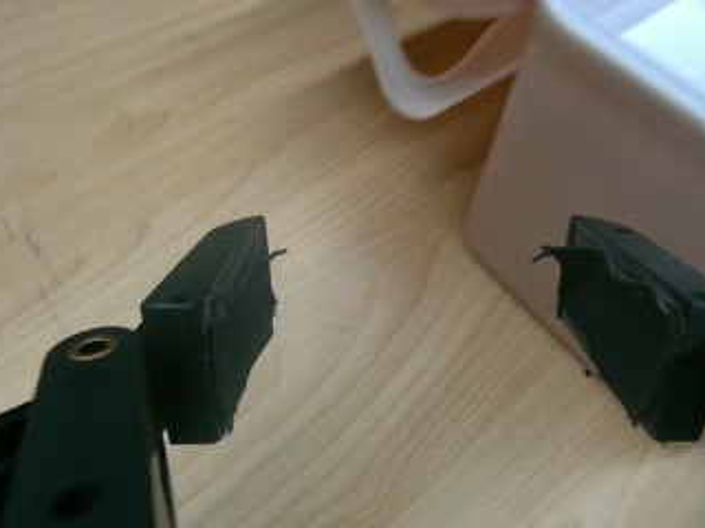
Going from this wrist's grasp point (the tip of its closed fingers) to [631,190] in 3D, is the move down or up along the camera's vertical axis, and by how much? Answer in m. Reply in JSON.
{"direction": "up", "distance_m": 0.024}

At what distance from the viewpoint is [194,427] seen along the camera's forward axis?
0.263 ft

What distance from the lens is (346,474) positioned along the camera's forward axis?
0.19 metres

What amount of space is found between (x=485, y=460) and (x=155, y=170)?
218 millimetres

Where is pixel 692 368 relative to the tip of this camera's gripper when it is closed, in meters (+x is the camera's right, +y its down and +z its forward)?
(0.036, 0.014, -0.039)

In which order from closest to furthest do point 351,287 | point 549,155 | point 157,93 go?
point 549,155 < point 351,287 < point 157,93

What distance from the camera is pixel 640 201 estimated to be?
13.6 centimetres

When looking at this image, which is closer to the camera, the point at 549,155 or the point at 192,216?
the point at 549,155

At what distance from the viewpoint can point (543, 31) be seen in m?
0.13

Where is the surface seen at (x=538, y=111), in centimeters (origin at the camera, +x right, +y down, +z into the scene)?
(6.0, -4.9, 14.9)

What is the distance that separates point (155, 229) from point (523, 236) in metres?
0.17

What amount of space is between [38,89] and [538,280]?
0.980 feet

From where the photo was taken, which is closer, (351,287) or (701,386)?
(701,386)

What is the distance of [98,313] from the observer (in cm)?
22.0

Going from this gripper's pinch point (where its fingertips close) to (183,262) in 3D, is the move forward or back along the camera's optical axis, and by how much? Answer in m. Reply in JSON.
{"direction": "back", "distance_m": 0.022}

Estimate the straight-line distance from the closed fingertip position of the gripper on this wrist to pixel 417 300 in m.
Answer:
0.12

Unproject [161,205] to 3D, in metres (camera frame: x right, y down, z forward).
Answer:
(-0.097, -0.030, 0.251)

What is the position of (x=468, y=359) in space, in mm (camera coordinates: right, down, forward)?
(52, 43, 212)

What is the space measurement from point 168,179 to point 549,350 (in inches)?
8.31

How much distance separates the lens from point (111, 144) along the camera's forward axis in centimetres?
27.1

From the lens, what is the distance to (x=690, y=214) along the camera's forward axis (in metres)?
0.12

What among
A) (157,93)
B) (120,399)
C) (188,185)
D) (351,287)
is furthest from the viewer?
(157,93)

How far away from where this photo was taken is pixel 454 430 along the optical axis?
0.20 m

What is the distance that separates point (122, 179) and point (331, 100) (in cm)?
12.7

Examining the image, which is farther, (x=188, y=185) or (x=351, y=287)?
(x=188, y=185)

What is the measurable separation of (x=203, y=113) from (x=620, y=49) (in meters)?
0.23

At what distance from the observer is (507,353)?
21.4 centimetres
